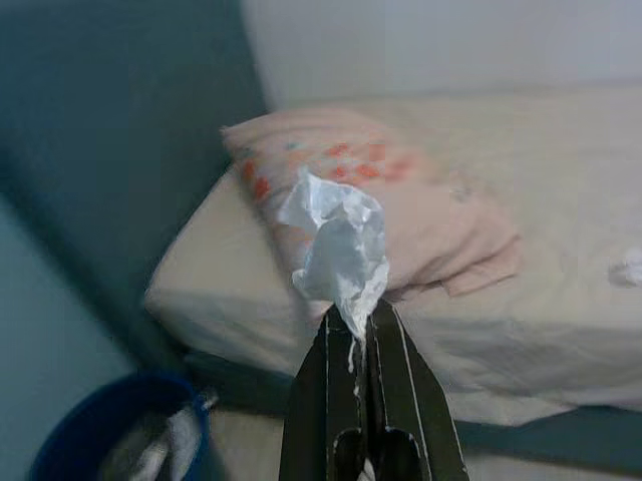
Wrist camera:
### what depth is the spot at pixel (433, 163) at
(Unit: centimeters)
It's 76.5 cm away.

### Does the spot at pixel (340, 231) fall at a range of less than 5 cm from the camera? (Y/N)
N

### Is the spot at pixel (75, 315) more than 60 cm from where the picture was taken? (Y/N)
Y

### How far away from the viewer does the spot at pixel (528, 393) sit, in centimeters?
Its depth is about 63.6 cm.

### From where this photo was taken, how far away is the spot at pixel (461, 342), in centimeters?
It's 61.4 cm away.

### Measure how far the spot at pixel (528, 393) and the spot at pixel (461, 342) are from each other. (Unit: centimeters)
~14.2 cm

